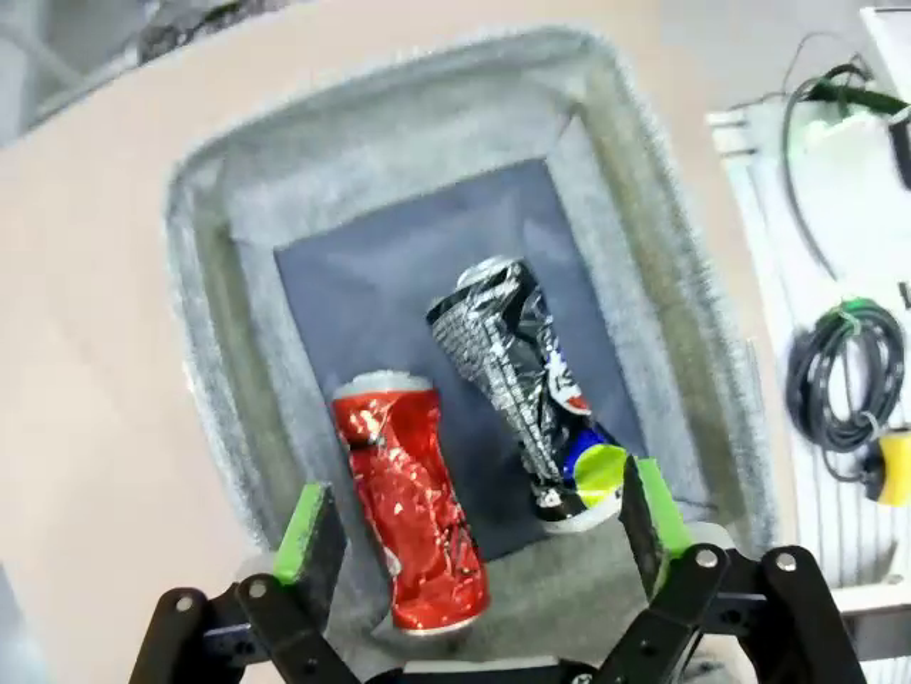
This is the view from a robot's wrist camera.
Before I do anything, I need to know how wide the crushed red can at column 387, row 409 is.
43 mm.
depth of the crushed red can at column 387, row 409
235 mm.
